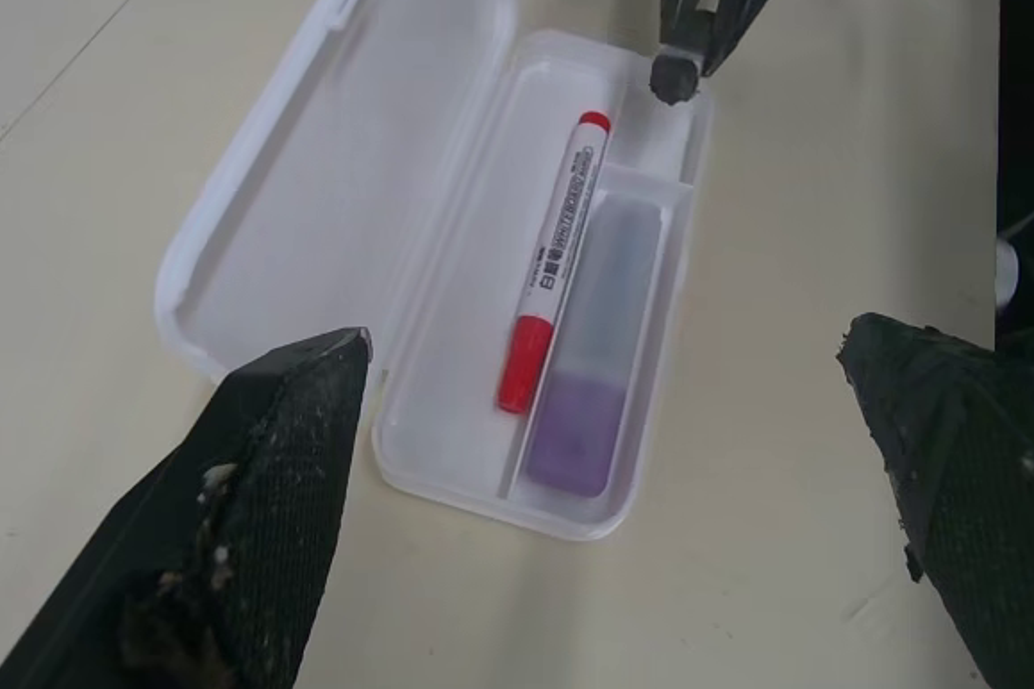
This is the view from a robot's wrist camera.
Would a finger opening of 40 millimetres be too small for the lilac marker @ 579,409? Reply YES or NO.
NO.
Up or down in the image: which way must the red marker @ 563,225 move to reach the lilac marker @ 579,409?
Down.
